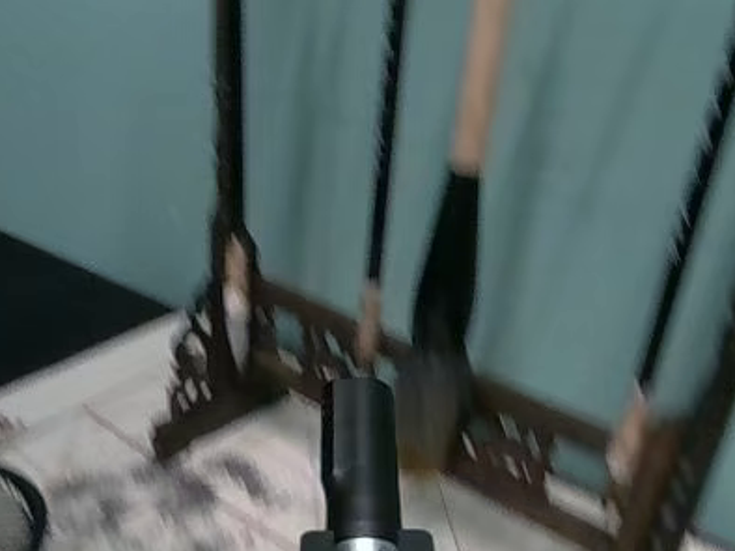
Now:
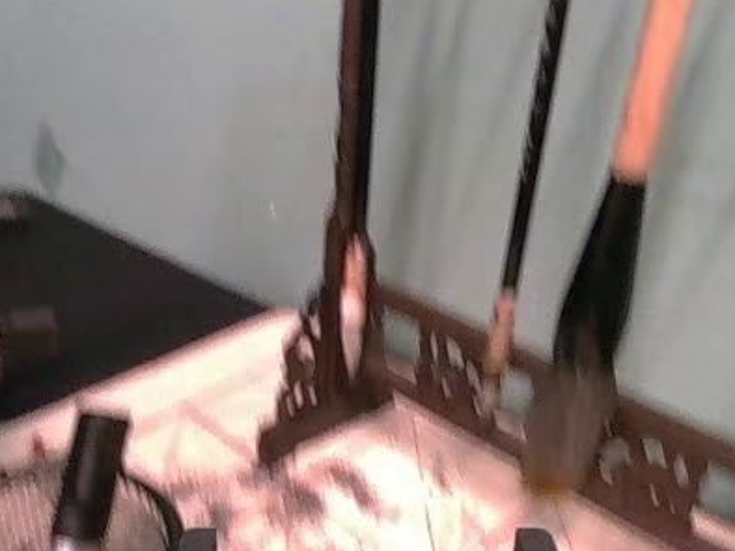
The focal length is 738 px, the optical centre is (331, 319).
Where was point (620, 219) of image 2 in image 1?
[462, 210]
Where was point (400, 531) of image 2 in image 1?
[288, 516]
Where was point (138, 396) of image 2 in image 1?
[36, 400]
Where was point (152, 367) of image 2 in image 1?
[50, 369]
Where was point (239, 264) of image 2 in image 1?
[145, 267]
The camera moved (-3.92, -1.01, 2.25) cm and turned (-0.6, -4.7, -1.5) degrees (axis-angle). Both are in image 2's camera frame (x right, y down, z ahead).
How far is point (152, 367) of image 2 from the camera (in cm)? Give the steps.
In image 1: (50, 369)
Lens distortion: small
Corrected for the turn = (50, 369) rotated by (0.6, 4.7, 1.5) degrees = (116, 354)
Shift in x = 116 - 152 = -36 px
Pixels from centre = 116 - 331 = -215 px
Depth = (focal length × move right - pixels from centre × move ahead) / shift = (738 × (-3.92) - (-215) × 2.25) / (-36) = (-2892.96 - (-483.75)) / (-36) = -2409.21 / (-36) = 66.9 cm
